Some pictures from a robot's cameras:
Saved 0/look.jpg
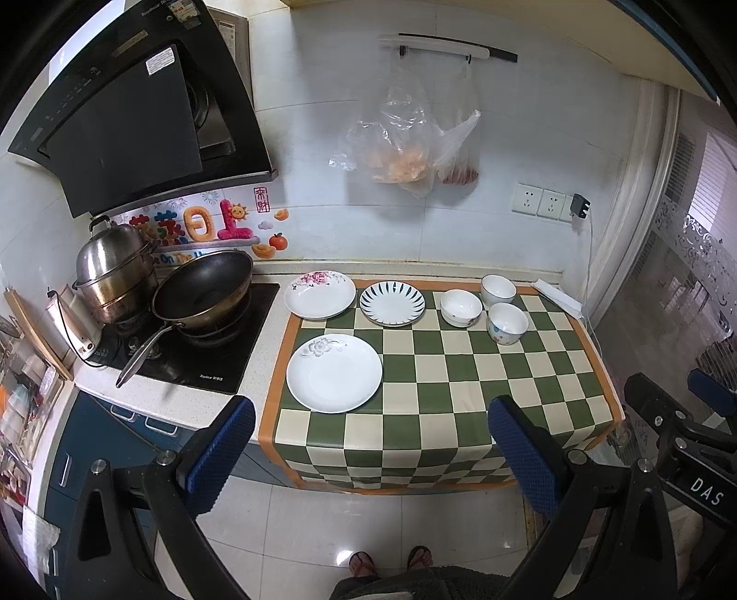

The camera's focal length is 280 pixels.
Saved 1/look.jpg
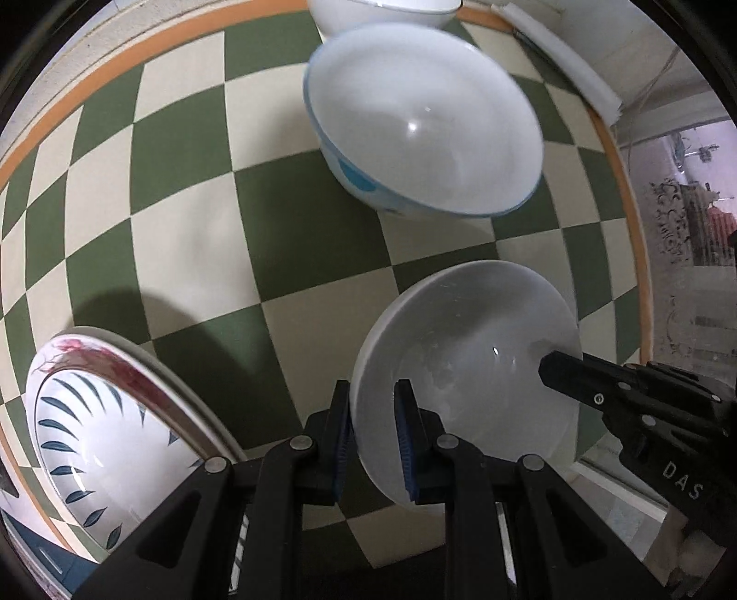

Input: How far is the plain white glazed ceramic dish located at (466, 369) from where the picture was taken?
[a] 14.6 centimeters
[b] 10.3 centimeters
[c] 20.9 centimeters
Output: [a] 14.6 centimeters
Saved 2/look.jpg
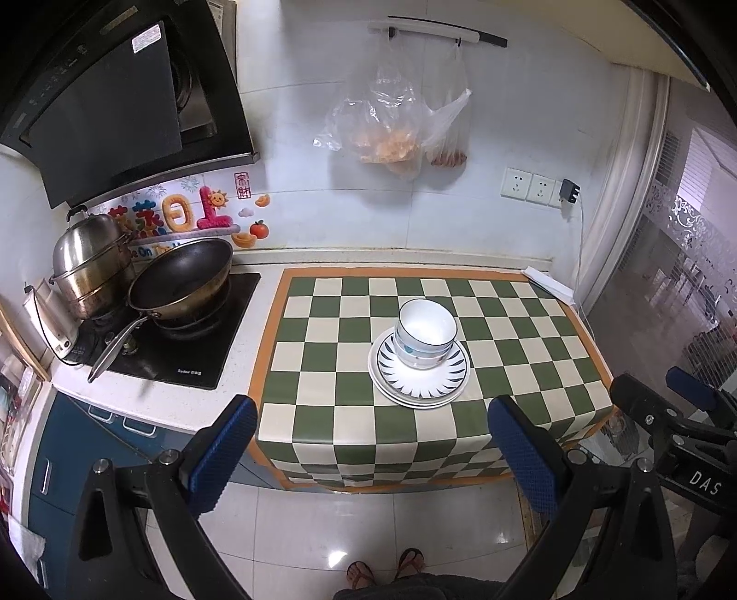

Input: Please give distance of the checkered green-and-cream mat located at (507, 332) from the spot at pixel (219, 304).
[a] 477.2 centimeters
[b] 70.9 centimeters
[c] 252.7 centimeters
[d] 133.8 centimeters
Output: [b] 70.9 centimeters
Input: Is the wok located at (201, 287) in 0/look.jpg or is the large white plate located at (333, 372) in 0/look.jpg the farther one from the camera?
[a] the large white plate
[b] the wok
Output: [b] the wok
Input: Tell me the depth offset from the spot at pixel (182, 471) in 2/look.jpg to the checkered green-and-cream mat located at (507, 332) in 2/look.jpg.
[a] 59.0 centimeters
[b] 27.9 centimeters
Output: [a] 59.0 centimeters
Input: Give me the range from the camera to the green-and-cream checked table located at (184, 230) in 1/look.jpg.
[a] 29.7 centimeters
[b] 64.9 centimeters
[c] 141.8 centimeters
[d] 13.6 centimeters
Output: [d] 13.6 centimeters
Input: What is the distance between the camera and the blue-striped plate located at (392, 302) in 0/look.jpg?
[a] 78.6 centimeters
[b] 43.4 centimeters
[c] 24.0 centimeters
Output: [a] 78.6 centimeters
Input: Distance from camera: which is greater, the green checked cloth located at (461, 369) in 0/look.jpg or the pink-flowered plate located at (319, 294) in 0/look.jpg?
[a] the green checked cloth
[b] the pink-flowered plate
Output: [b] the pink-flowered plate
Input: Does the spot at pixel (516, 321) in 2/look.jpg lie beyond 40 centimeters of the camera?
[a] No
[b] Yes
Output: [b] Yes
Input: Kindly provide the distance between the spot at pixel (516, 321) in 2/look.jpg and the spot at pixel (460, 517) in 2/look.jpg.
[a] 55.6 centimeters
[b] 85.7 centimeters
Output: [b] 85.7 centimeters
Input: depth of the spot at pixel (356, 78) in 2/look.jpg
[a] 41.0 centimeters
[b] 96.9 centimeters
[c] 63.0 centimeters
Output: [a] 41.0 centimeters
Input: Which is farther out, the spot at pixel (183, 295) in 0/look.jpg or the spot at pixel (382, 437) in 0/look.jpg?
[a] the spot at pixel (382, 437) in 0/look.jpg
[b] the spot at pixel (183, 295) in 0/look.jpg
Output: [b] the spot at pixel (183, 295) in 0/look.jpg
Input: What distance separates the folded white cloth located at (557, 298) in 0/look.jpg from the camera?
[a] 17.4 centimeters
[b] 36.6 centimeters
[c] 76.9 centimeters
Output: [c] 76.9 centimeters
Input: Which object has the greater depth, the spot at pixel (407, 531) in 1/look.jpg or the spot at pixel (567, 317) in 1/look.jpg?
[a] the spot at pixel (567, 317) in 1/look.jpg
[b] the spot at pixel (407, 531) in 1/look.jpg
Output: [b] the spot at pixel (407, 531) in 1/look.jpg
